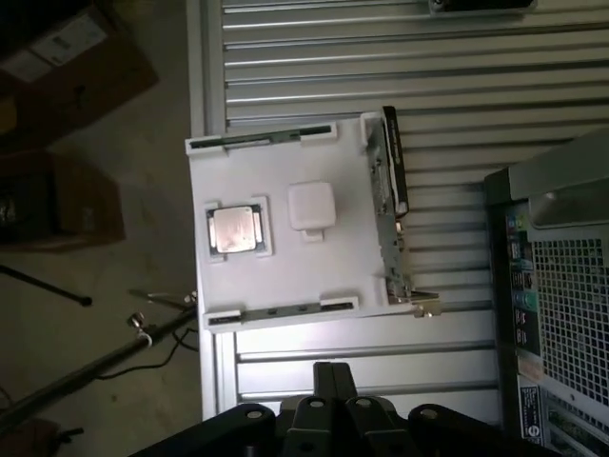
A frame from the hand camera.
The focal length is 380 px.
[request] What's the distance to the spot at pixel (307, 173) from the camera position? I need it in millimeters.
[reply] 372 millimeters.
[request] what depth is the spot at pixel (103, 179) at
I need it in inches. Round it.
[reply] 46 inches.
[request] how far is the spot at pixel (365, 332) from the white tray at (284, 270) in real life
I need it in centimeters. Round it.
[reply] 10 centimeters.
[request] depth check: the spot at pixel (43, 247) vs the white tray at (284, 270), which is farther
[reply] The spot at pixel (43, 247).
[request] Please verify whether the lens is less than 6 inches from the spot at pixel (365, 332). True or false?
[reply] False.
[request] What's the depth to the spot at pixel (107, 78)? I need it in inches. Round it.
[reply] 44 inches.
